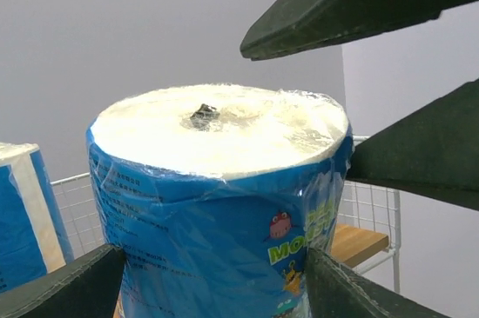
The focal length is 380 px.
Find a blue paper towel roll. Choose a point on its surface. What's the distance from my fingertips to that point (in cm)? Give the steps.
Where the fingertips would meet: at (212, 254), depth ≈ 14.9 cm
Blue paper towel roll: at (218, 158), depth ≈ 12.3 cm
Ahead = object depth - fingertip depth = 12.3 - 14.9 = -2.6 cm
Right of the fingertips ≈ 0.3 cm
Down from the fingertips ≈ -3.4 cm
Total distance = sqrt(ahead^2 + right^2 + down^2) = sqrt((-2.6)^2 + 0.3^2 + (-3.4)^2) = 4.3 cm
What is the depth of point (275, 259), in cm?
13.4
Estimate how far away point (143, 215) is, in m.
0.12
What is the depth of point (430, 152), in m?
0.15
